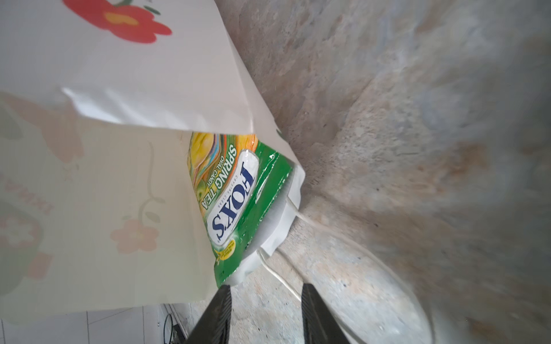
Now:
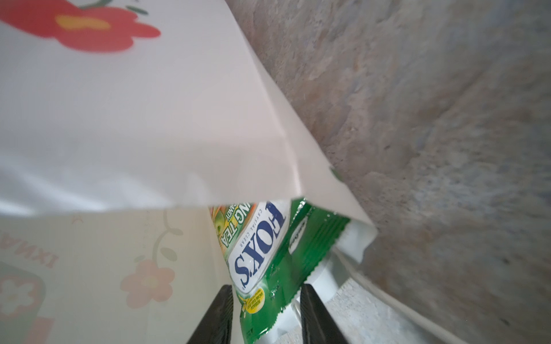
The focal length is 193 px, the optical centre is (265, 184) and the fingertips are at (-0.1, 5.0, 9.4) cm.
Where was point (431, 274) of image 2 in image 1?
[344, 206]
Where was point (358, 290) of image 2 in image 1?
[304, 228]
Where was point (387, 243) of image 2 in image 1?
[322, 190]
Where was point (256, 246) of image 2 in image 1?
[231, 205]
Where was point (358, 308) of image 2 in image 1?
[304, 241]
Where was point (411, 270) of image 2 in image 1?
[334, 205]
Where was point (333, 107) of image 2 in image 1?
[294, 96]
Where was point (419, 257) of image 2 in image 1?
[339, 196]
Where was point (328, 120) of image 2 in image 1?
[290, 106]
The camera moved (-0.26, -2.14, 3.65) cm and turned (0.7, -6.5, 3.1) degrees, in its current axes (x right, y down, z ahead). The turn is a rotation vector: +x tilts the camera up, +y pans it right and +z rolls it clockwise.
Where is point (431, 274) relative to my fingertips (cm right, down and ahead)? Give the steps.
Match in image 1: (344, 206)
Lens distortion: small
Without the rotation = (344, 206) rotated by (-0.7, 6.5, -3.1) degrees = (372, 205)
Shift in y = 205 - 274 = -69 px
Pixels from centre = 205 - 184 = 21 px
Depth = (focal length · move down - pixels from centre · move ahead) / shift = (193 · (-2.14) - 21 · 3.65) / (-69) = (-413.02 - 76.65) / (-69) = -489.67 / (-69) = 7.1 cm
Right of the camera ≈ 6.1 cm
Down from the camera ≈ 3.1 cm
Offset = (right, down, depth) - fingertips = (6.1, 3.1, 7.1) - (-0.1, 5.0, 9.4) = (6.2, -1.9, -2.3) cm
Between the fingers? no
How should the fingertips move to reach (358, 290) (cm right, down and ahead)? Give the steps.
Match in image 1: (304, 228)
Lens distortion: small
Without the rotation = (304, 228) rotated by (-0.7, 6.5, -3.1) degrees = (330, 229)
Shift in y = 229 - 290 = -61 px
Pixels from centre = 229 - 184 = 45 px
Depth = (focal length · move down - pixels from centre · move ahead) / shift = (193 · (-2.14) - 45 · 3.65) / (-61) = (-413.02 - 164.25) / (-61) = -577.27 / (-61) = 9.5 cm
Right of the camera ≈ 4.5 cm
Down from the camera ≈ 4.9 cm
Offset = (right, down, depth) - fingertips = (4.5, 4.9, 9.5) - (-0.1, 5.0, 9.4) = (4.6, -0.1, 0.1) cm
Between the fingers? maybe
